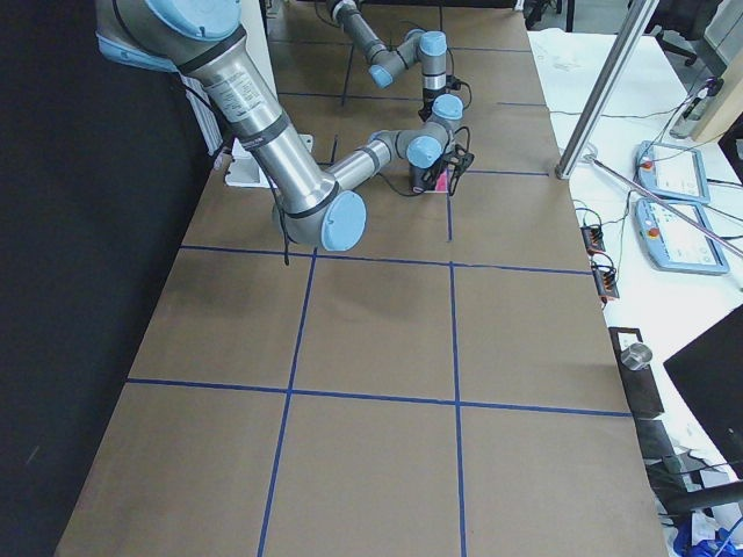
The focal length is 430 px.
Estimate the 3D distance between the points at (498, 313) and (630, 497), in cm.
48.1
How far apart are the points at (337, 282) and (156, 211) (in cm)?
59.5
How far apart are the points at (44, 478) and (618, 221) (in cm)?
175.1
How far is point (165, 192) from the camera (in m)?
1.330
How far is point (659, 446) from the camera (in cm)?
102.0
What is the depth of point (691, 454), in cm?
102.4
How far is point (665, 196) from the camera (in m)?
1.494
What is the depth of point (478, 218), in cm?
133.5
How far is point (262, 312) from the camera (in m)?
1.144
